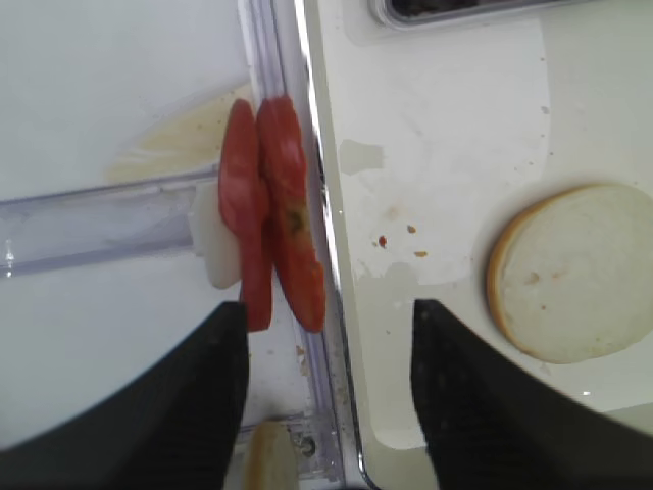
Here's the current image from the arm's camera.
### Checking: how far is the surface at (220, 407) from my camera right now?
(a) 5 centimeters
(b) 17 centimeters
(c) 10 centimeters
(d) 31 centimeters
(c)

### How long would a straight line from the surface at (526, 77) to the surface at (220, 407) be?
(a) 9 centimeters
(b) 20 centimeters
(b)

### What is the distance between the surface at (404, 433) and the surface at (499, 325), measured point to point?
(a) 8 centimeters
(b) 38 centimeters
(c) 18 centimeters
(a)

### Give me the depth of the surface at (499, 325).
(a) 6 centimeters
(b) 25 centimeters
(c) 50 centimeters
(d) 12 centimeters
(b)

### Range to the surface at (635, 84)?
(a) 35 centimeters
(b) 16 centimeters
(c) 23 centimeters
(c)

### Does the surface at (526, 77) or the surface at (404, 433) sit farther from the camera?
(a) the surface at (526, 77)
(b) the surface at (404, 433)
(b)

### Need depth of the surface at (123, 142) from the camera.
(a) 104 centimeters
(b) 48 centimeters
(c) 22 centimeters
(c)

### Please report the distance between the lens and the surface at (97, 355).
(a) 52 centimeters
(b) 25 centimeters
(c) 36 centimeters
(b)

